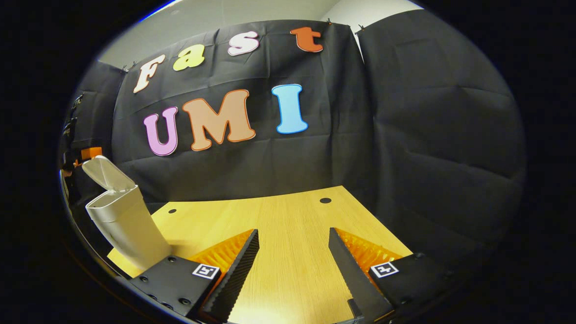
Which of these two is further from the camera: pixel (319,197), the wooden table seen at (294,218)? Pixel (319,197)
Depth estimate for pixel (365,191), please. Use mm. Approximately 966 mm
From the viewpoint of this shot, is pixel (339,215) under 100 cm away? Yes
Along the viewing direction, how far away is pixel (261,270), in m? Approximately 0.343 m
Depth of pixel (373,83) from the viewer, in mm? Approximately 773 mm
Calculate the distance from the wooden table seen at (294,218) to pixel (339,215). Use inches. Approximately 7.6 in
